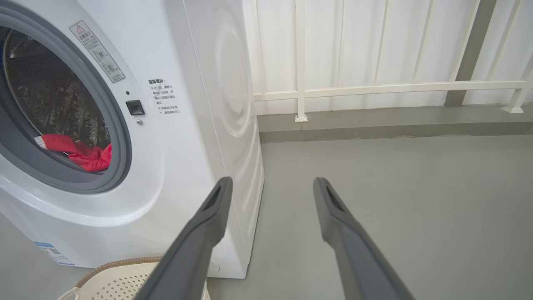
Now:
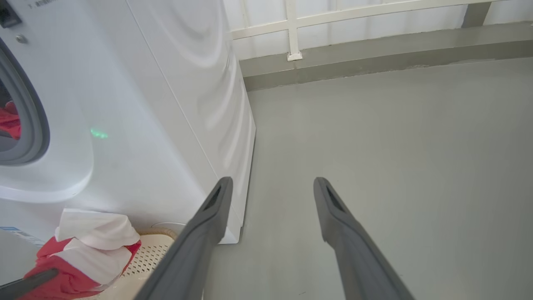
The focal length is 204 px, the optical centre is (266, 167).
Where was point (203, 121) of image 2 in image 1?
[235, 175]
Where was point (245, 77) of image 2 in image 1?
[260, 132]
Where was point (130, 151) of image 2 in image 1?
[186, 195]
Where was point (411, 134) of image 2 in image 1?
[397, 195]
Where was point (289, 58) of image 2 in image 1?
[296, 120]
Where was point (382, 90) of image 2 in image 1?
[374, 154]
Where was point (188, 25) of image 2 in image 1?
[233, 110]
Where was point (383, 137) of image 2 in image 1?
[373, 195]
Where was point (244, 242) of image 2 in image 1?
[250, 279]
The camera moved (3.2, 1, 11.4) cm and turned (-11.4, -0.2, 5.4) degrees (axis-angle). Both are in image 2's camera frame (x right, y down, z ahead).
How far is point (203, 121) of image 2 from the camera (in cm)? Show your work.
Match in image 1: (235, 175)
Lens distortion: small
With the camera's turn undone = (235, 175) rotated by (11.4, 0.2, -5.4) degrees = (234, 137)
Shift in x = 234 − 203 = 31 px
Pixels from centre = 234 − 266 = -32 px
Depth = (focal length × move right − pixels from centre × move ahead) ÷ shift = (204 × 3.2 − (-32) × 11.4) ÷ 31 = (652.8 − (-364.8)) ÷ 31 = 1017.6 ÷ 31 = 32.8 cm
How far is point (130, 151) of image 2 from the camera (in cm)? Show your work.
Match in image 1: (186, 195)
Lens distortion: small
With the camera's turn undone = (186, 195) rotated by (11.4, 0.2, -5.4) degrees = (189, 162)
Shift in x = 189 − 130 = 59 px
Pixels from centre = 189 − 266 = -77 px
Depth = (focal length × move right − pixels from centre × move ahead) ÷ shift = (204 × 3.2 − (-77) × 11.4) ÷ 59 = (652.8 − (-877.8)) ÷ 59 = 1530.6 ÷ 59 = 25.9 cm
